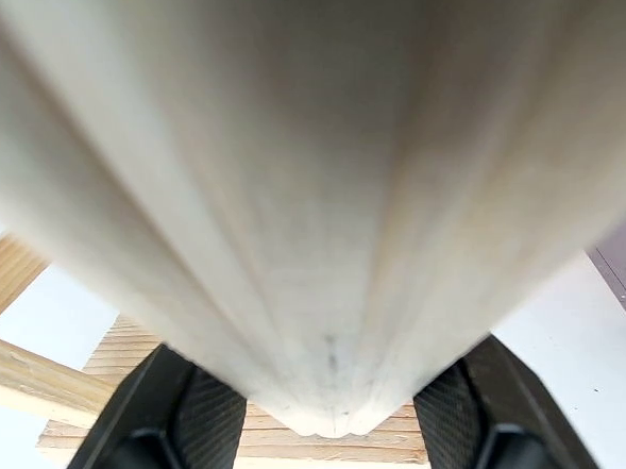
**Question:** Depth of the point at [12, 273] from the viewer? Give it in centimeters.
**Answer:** 16.1 centimeters.

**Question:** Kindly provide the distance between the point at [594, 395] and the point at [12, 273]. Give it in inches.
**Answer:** 13.1 inches.

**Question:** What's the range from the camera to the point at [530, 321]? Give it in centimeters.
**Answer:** 23.2 centimeters.

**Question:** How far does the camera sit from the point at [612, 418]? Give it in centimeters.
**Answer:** 17.4 centimeters.

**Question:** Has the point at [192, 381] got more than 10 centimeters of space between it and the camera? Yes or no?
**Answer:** No.

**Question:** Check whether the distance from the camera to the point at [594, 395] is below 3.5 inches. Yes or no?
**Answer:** No.

